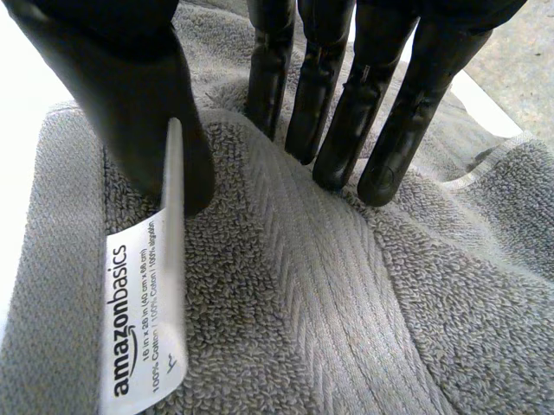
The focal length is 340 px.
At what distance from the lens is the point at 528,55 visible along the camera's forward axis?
0.633 metres

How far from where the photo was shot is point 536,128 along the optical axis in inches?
24.21

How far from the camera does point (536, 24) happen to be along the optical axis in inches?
24.70

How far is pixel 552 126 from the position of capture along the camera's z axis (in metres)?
0.595

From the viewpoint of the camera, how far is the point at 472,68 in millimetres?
714

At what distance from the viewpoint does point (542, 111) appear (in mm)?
609

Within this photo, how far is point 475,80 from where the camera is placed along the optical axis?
0.707 meters

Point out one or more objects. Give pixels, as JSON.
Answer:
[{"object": "towel", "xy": [330, 295]}]
